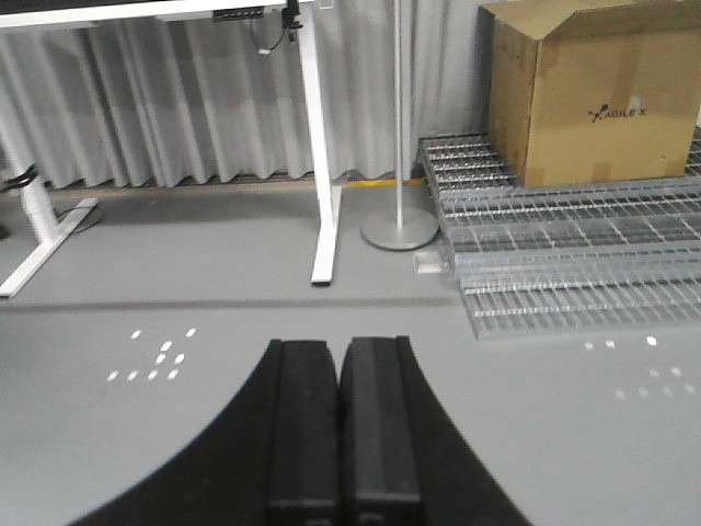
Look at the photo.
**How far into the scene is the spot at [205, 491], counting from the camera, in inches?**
3.3 in

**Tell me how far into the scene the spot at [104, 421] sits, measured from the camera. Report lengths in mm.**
1285 mm

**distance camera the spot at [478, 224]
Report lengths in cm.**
162.9 cm

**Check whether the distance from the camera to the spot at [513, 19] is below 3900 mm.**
yes

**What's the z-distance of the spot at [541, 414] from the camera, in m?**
1.205 m

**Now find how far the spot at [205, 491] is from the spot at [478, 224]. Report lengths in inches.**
63.3 in

